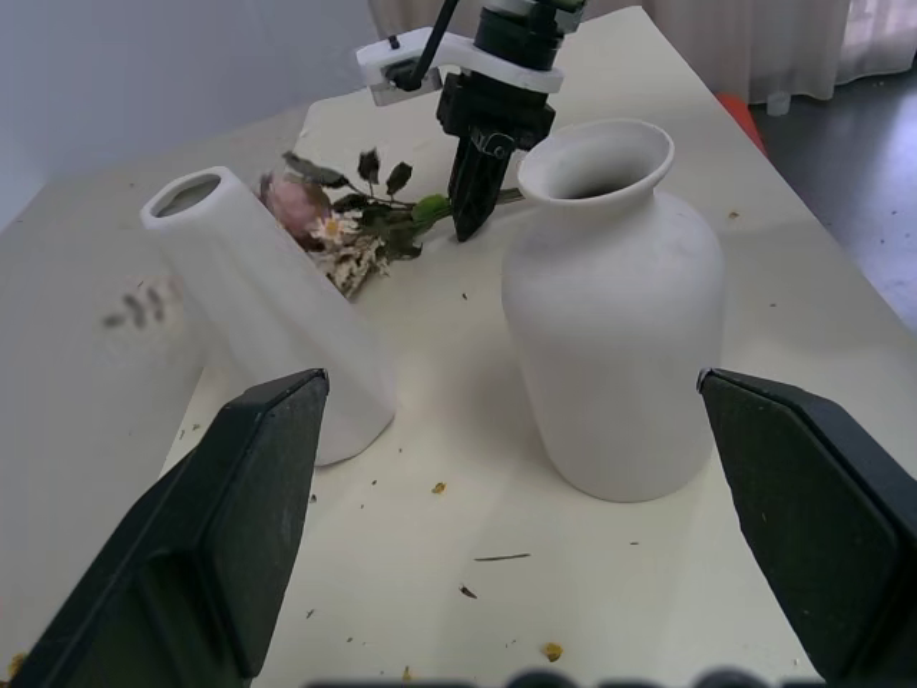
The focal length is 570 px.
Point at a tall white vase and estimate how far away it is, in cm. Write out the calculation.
Pixel: (278, 321)
Edge pixels: (157, 196), (372, 440)
Apparent size = √((372 − 157)² + (440 − 196)²) = 325 px
True size ≈ 14.7 cm
Distance from the camera = focal length × true size ÷ apparent size = 570 × 14.7 ÷ 325 = 25.8 cm
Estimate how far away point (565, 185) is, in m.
0.190
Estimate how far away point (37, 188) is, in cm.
74.9
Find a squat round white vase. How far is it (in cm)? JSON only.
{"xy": [612, 275], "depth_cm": 17.0}
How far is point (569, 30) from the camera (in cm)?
30.0
